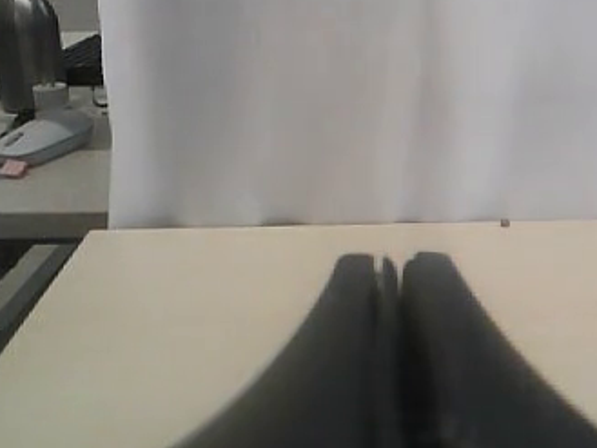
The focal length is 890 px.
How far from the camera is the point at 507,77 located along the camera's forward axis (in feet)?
2.135

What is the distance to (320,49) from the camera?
662 mm

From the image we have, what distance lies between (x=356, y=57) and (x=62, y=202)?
0.355m

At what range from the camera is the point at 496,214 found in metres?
0.713

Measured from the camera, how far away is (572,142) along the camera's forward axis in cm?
67.1

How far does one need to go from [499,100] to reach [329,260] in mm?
178

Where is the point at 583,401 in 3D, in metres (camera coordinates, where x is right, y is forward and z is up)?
(0.161, 0.505, -0.100)

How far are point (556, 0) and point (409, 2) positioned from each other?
107 millimetres

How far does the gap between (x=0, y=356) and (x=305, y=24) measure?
300 mm

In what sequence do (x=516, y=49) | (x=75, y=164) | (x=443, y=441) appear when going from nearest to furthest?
(x=443, y=441), (x=516, y=49), (x=75, y=164)

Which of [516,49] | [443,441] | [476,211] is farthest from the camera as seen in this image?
[476,211]

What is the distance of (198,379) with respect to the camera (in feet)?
1.841

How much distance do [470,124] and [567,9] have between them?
0.114 metres

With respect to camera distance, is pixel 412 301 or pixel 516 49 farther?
pixel 516 49

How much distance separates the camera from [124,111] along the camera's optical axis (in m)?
0.710

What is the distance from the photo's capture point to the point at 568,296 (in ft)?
1.989

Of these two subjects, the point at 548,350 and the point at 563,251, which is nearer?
the point at 548,350

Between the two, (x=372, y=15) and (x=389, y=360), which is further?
(x=372, y=15)

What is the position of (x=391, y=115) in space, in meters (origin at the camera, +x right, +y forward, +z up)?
(0.071, 0.680, 0.083)

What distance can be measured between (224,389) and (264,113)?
0.762ft

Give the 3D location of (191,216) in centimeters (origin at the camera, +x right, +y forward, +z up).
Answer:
(-8.7, 75.1, 0.7)

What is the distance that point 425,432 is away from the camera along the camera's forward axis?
86 millimetres

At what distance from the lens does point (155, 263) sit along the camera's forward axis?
0.704 m
